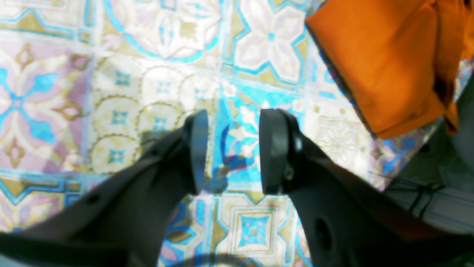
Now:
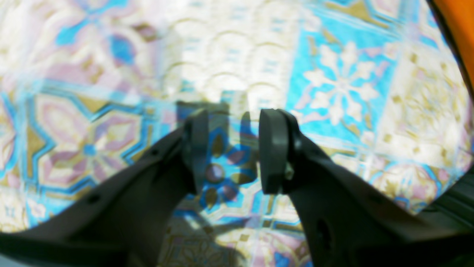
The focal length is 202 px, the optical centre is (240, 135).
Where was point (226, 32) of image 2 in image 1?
[154, 104]
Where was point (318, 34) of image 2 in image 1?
[236, 98]
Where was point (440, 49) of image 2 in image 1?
[337, 99]
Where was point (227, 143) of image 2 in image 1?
hidden
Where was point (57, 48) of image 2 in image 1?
out of view
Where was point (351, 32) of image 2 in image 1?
[264, 94]
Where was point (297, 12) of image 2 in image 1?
[216, 82]
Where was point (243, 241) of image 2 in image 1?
out of view
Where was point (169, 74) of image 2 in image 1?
[99, 146]
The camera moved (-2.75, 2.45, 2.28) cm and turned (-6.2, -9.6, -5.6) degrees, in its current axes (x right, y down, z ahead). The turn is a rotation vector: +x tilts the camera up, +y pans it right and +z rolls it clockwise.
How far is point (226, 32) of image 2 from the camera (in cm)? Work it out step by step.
Same point in image 1: (154, 104)
Lens distortion: small
Without the rotation = (154, 104) rotated by (6.2, 9.6, 5.6) degrees = (194, 77)
Parallax in y = 77 − 32 = 45 px
Pixels from centre = 77 − 135 = -58 px
Depth = (focal length × move down − pixels from centre × move ahead) / parallax = (202 × 2.45 − (-58) × 2.28) / 45 = (494.9 − (-132.24)) / 45 = 627.14 / 45 = 13.9 cm
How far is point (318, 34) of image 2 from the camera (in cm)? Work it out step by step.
Same point in image 1: (236, 98)
Lens distortion: small
Without the rotation = (236, 98) rotated by (6.2, 9.6, 5.6) degrees = (275, 76)
Parallax in x = 275 − 318 = -43 px
Pixels from centre = 275 − 240 = 35 px
Depth = (focal length × move right − pixels from centre × move ahead) / parallax = (202 × (-2.75) − 35 × 2.28) / (-43) = (-555.5 − 79.8) / (-43) = -635.3 / (-43) = 14.8 cm
